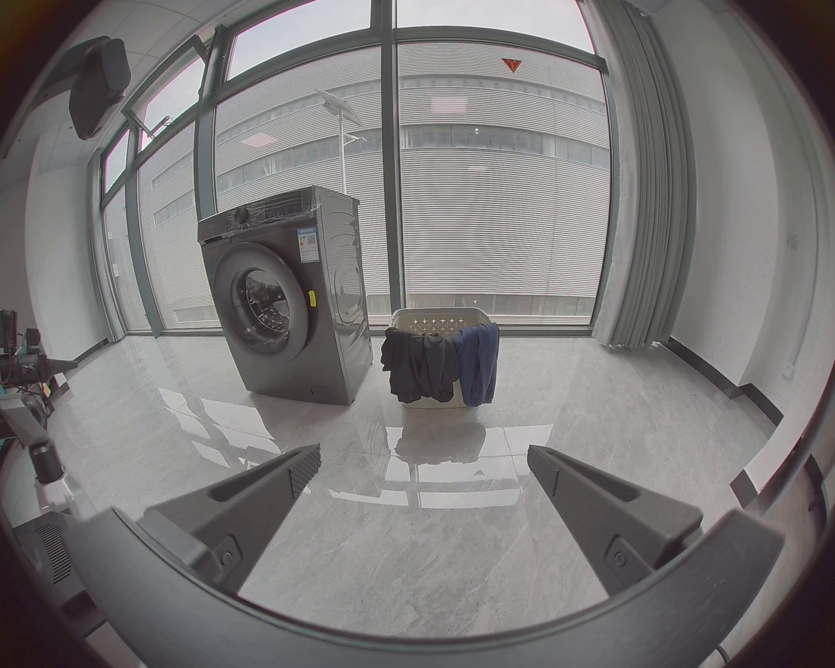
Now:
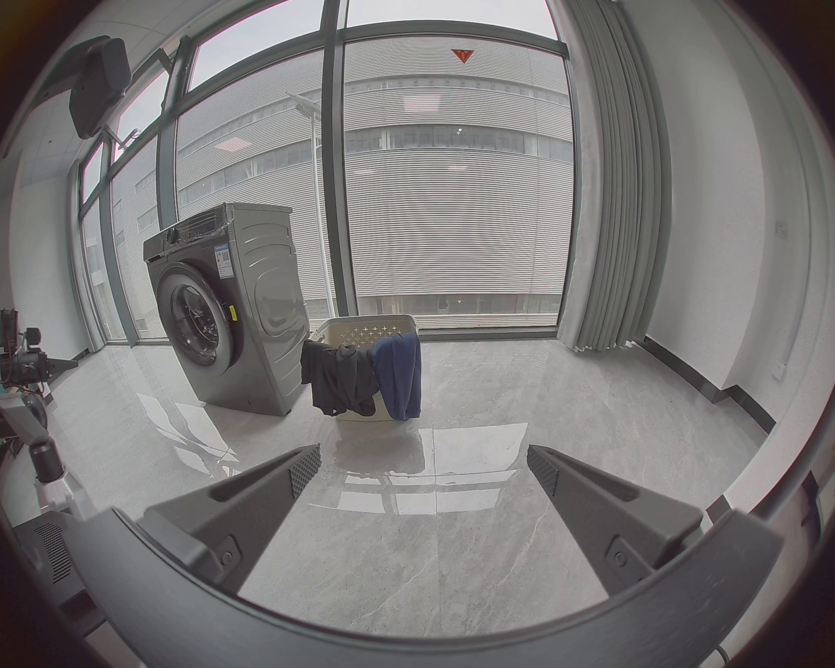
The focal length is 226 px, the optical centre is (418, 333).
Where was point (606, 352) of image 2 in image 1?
[636, 350]
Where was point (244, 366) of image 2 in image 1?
[313, 354]
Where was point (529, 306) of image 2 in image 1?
[566, 305]
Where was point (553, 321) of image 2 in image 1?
[587, 320]
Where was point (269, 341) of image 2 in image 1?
[341, 329]
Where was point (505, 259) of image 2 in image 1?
[547, 260]
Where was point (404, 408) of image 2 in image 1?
[483, 393]
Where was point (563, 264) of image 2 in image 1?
[598, 267]
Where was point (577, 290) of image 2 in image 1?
[613, 292]
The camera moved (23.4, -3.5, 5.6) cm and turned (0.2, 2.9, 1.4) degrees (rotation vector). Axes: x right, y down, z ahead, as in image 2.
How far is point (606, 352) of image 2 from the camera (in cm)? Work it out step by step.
In image 1: (636, 350)
Lens distortion: too large to triangulate
Depth by eye: about 122.7 cm
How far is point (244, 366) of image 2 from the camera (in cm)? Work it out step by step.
In image 1: (313, 354)
Lens distortion: too large to triangulate
Depth by eye: about 72.5 cm
